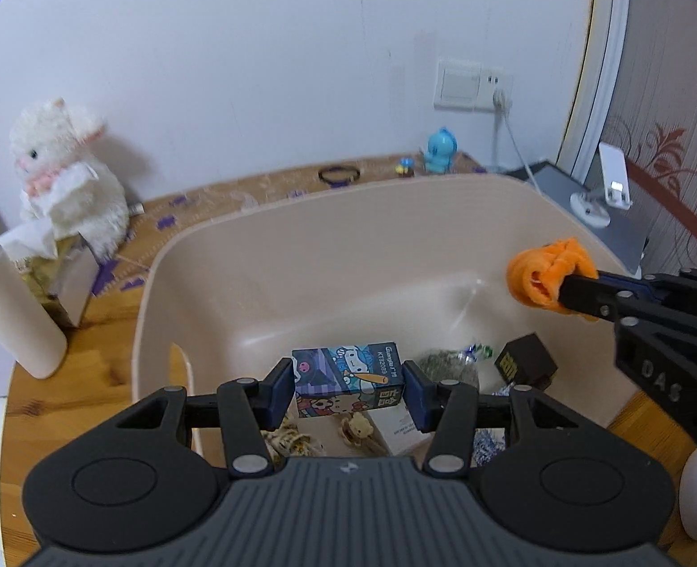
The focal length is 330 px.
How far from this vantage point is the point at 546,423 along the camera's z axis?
7.7 centimetres

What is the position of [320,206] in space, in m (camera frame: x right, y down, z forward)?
(-0.019, -0.052, 0.222)

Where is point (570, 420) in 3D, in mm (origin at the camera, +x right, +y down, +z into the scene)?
(58, 36, 68)

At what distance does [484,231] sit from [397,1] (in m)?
0.370

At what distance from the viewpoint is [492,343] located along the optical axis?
27.6 cm

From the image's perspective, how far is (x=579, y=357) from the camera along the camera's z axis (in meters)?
0.222

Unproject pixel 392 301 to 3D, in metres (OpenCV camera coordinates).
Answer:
(0.040, 0.016, 0.303)

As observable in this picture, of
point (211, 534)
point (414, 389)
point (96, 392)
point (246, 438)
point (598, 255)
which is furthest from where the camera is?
point (96, 392)

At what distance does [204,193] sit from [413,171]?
12.42 inches

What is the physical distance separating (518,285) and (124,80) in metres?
0.496

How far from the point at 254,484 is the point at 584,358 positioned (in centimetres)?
26.5

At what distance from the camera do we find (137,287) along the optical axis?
320 mm

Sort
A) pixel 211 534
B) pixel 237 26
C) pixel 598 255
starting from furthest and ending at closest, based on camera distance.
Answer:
pixel 237 26 > pixel 598 255 > pixel 211 534

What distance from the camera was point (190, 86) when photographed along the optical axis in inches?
14.03

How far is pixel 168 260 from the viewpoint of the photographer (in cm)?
18.2

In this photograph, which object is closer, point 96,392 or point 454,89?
point 96,392

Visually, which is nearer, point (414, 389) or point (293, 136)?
point (414, 389)

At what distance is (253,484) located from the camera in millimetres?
53

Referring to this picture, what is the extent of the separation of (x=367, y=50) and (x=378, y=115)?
0.112m

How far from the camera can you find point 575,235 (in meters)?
0.216

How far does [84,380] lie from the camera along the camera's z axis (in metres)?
0.236

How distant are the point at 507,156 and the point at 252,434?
0.732 m

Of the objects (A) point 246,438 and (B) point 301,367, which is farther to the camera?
(B) point 301,367
